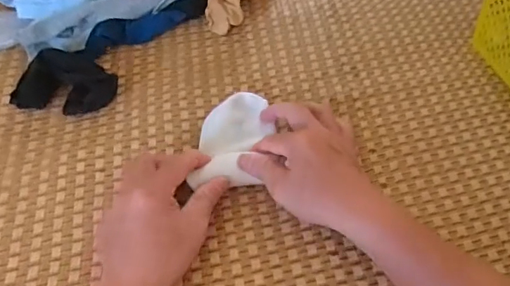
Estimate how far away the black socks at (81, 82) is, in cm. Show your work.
Endpoints: (20, 77), (117, 91)
Actual size ≈ 11.5 cm
Apparent size = √((117 - 20)² + (91 - 77)²) = 98 px
Focal length ≈ 430 px
Depth = focal length · actual size / apparent size = 430 · 11.5 / 98 = 50.5 cm
